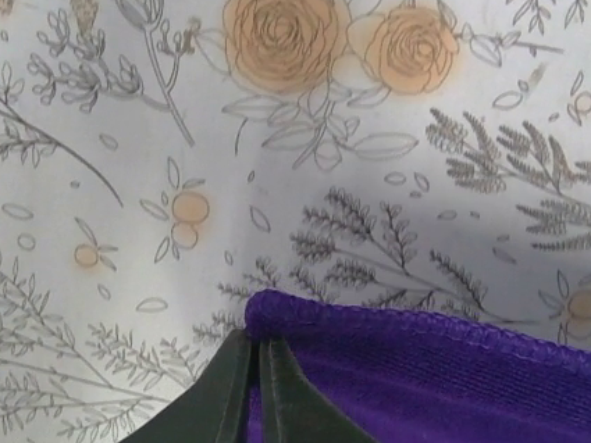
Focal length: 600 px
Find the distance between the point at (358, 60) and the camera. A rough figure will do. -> Approx. 19 centimeters.
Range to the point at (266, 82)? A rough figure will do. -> Approx. 20 centimeters.
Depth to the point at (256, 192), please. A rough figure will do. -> Approx. 20 centimeters.
